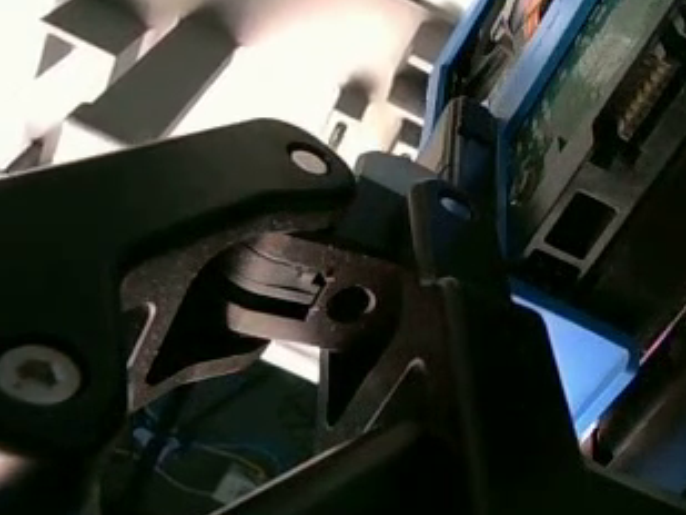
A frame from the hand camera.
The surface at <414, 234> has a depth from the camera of 11.1 centimetres.
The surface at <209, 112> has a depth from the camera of 48.5 centimetres.
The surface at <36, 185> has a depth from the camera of 9.1 centimetres.
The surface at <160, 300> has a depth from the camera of 9.7 centimetres.
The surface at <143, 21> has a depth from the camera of 46.3 centimetres.
